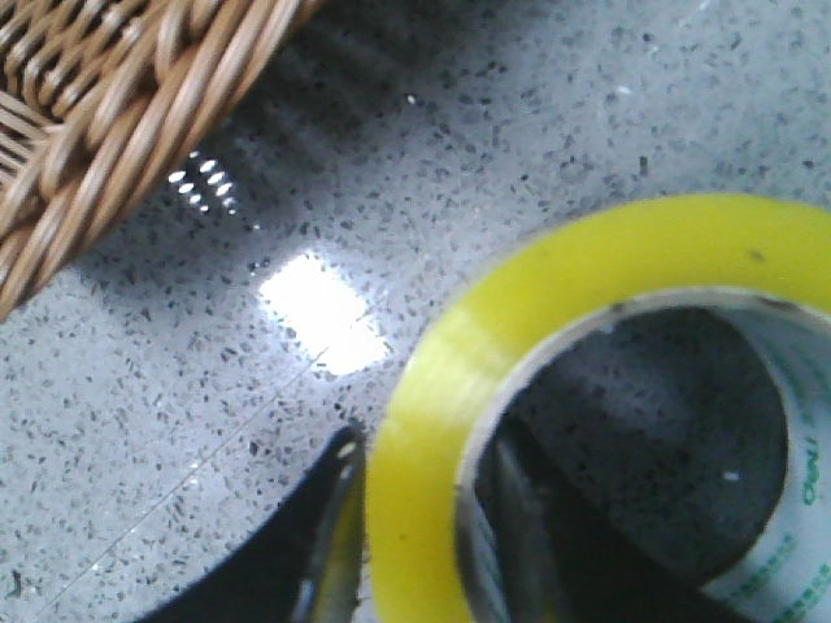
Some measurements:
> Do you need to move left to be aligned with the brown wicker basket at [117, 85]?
Yes.
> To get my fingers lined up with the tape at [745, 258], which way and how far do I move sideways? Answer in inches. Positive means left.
-2.0
